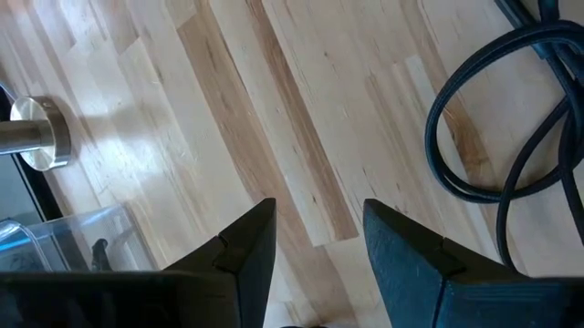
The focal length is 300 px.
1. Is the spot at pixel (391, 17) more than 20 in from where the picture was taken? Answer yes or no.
No.
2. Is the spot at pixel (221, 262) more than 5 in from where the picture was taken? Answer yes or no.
No.
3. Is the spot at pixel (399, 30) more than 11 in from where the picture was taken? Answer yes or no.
No.
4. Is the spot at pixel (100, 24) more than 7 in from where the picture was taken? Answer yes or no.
Yes.
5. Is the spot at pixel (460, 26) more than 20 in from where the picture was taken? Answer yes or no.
No.
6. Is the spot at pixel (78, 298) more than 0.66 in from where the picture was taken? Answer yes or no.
Yes.
